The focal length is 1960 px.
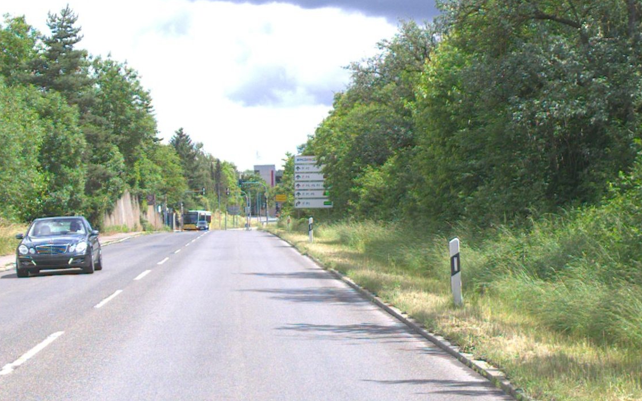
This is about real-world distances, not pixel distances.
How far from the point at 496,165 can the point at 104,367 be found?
1206 inches

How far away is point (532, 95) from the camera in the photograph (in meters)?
42.7

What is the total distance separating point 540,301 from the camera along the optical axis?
27967 millimetres

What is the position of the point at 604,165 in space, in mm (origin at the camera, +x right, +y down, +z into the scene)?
(7316, -883, 50746)

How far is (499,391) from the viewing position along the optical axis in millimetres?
16451

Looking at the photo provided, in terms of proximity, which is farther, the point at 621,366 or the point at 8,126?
the point at 8,126

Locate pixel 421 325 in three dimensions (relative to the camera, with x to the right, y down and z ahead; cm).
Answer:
(131, 163, 2576)

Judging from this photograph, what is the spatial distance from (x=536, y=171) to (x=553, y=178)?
483 mm

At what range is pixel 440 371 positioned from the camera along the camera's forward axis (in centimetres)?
1844

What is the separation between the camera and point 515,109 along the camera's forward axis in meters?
48.8

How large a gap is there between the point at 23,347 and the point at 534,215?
27359 mm

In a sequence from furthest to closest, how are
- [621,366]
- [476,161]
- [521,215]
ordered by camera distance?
[476,161] > [521,215] > [621,366]

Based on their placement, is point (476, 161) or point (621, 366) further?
point (476, 161)

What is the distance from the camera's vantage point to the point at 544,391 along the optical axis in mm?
15328

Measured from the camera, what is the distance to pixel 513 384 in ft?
54.4

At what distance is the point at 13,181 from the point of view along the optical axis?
72.9m

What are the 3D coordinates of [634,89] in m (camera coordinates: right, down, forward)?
(5.19, -1.81, 32.60)

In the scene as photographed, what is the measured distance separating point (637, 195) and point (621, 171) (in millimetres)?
1749

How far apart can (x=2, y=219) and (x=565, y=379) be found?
58315 mm

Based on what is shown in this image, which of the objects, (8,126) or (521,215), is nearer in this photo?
(521,215)

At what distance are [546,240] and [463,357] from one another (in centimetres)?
1905

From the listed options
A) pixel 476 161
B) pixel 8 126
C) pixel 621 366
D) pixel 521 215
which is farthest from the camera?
pixel 8 126

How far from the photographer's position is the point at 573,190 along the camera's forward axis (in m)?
48.3
